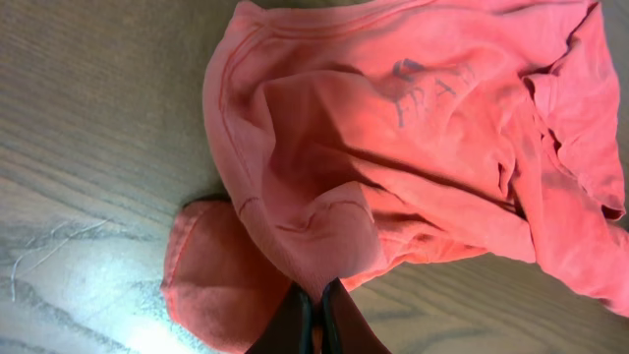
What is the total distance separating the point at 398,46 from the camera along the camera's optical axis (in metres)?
0.25

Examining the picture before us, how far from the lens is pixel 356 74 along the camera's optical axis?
0.23m

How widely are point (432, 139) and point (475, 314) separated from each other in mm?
175

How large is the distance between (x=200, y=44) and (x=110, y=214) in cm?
12.1

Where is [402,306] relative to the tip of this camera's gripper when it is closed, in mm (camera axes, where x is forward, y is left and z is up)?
(174, -73, -75)

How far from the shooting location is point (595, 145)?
325 mm

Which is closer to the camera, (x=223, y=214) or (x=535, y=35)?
(x=223, y=214)

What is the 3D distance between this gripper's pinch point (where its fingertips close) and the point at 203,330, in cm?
14.1

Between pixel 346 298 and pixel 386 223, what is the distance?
166 mm

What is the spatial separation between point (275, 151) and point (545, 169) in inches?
10.34

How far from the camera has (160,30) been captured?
0.20 metres

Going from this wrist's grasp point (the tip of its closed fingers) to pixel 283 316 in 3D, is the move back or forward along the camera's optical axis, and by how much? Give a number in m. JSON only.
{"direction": "back", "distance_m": 0.028}

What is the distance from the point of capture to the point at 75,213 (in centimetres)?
18.7

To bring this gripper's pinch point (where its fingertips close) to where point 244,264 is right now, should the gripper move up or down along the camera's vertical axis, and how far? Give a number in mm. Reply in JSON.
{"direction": "down", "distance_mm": 22}

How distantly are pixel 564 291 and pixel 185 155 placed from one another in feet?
1.32

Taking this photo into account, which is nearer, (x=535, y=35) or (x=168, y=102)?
(x=168, y=102)

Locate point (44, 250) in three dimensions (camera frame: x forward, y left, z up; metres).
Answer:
(0.182, 0.157, -0.042)

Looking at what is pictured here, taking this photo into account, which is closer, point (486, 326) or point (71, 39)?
point (71, 39)

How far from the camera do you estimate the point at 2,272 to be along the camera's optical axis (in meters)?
0.18

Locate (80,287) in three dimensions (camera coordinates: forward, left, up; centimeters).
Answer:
(18.8, 14.2, -6.6)

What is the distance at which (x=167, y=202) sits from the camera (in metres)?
0.20

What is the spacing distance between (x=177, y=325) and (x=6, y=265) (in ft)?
0.33

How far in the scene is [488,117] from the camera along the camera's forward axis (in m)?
0.28

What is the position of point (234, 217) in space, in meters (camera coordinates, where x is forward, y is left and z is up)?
(0.209, 0.054, -0.026)

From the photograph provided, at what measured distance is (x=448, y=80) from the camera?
0.26m
